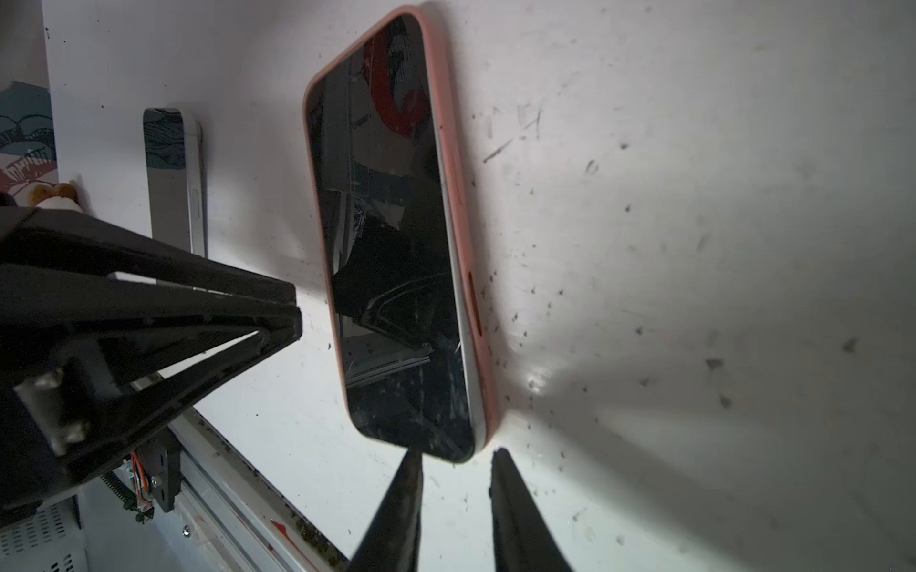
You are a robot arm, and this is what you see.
Query: What is the depth gap between the gripper fingertips and the pink phone case at column 434, row 36, along the approach direction only?
Result: 64 mm
Query: Is the pink phone case at column 434, row 36 left or right of the gripper, and by how much?
Result: Left 5 mm
Query: Vertically, in the gripper's view, how far is the pink phone case at column 434, row 36 from the jaws' center line?
Result: Up 107 mm
